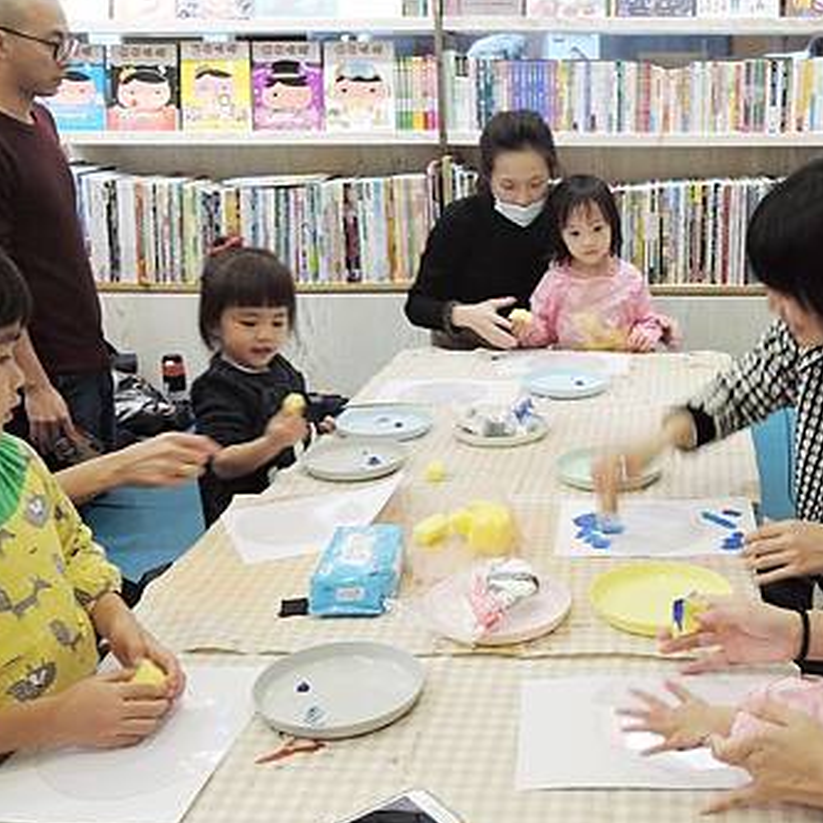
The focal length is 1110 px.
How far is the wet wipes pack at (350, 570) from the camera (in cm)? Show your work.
Edge pixels: (309, 578), (401, 577)
Actual size: about 11.6 cm
Size in pixels = sqrt((401 - 309)^2 + (578 - 577)^2) = 92 px
Distance = focal length * actual size / size in pixels = 1110 * 11.6 / 92 = 140.0 cm
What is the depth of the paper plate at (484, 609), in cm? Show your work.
Edge pixels: (420, 610), (571, 598)
Actual size: about 18.5 cm
Size in pixels = sqrt((571 - 420)^2 + (610 - 598)^2) = 151 px
Distance = focal length * actual size / size in pixels = 1110 * 18.5 / 151 = 136.0 cm
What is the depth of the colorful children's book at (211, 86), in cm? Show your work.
Edge pixels: (216, 41), (216, 131)
Actual size: about 29.8 cm
Size in pixels = 131 - 41 = 90 px
Distance = focal length * actual size / size in pixels = 1110 * 29.8 / 90 = 367.5 cm
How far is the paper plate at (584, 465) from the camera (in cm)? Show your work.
Edge pixels: (558, 469), (662, 469)
Actual size: about 17.3 cm
Size in pixels = 662 - 558 = 104 px
Distance = focal length * actual size / size in pixels = 1110 * 17.3 / 104 = 184.6 cm
